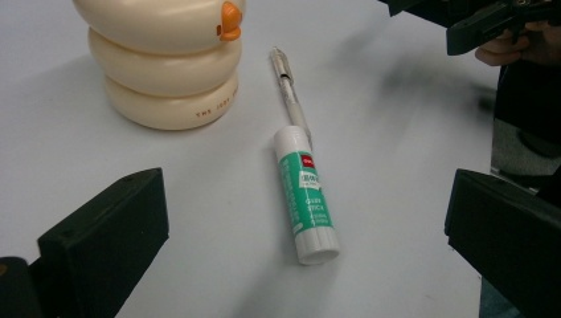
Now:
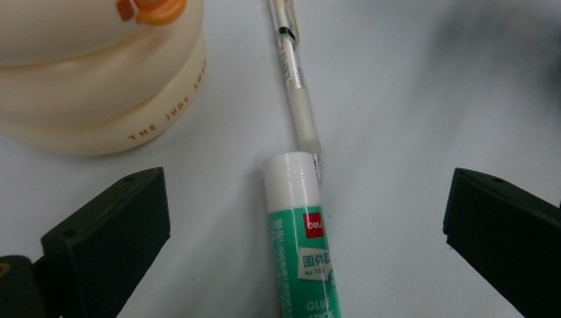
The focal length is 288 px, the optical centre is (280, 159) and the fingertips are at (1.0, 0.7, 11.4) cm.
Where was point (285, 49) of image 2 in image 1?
[284, 85]
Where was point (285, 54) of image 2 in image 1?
[284, 87]
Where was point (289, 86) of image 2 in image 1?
[288, 103]
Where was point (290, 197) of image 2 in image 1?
[291, 146]
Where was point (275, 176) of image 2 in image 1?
[281, 139]
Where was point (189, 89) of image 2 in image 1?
[230, 94]
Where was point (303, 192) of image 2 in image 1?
[299, 143]
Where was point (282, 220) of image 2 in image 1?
[287, 159]
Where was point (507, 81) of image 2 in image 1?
[437, 110]
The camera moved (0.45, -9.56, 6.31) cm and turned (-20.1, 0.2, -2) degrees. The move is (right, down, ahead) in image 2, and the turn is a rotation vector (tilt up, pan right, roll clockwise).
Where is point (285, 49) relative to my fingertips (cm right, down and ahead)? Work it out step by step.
In image 1: (284, 85)
Lens distortion: small
With the camera's turn undone = (284, 85) rotated by (20.1, -0.2, 2) degrees = (289, -39)
Parallax in y = -39 - 49 = -88 px
Pixels from centre = -39 - 159 = -198 px
Depth = (focal length * move down - pixels from centre * move ahead) / parallax = (288 * (-9.56) - (-198) * 6.31) / (-88) = (-2753.28 - (-1249.38)) / (-88) = -1503.9 / (-88) = 17.1 cm
Right of the camera = (x - centre x) * depth / focal length = (285 - 280) * 17.1 / 288 = 0.3 cm
Down from the camera = (y - centre y) * depth / focal length = (49 - 159) * 17.1 / 288 = -6.5 cm
From the fingertips = (right, down, depth) - fingertips = (0.3, -6.5, 17.1) - (1.0, 0.7, 11.4) = (-0.7, -7.2, 5.7) cm
Would closing now pinch that exact spot? no
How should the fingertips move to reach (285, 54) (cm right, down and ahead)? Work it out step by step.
In image 1: (284, 87)
Lens distortion: small
With the camera's turn undone = (284, 87) rotated by (20.1, -0.2, 2) degrees = (289, -36)
Parallax in y = -36 - 54 = -90 px
Pixels from centre = -36 - 159 = -195 px
Depth = (focal length * move down - pixels from centre * move ahead) / parallax = (288 * (-9.56) - (-195) * 6.31) / (-90) = (-2753.28 - (-1230.45)) / (-90) = -1522.83 / (-90) = 16.9 cm
Right of the camera = (x - centre x) * depth / focal length = (285 - 280) * 16.9 / 288 = 0.3 cm
Down from the camera = (y - centre y) * depth / focal length = (54 - 159) * 16.9 / 288 = -6.2 cm
From the fingertips = (right, down, depth) - fingertips = (0.3, -6.2, 16.9) - (1.0, 0.7, 11.4) = (-0.7, -6.9, 5.5) cm
Would closing now pinch that exact spot? no
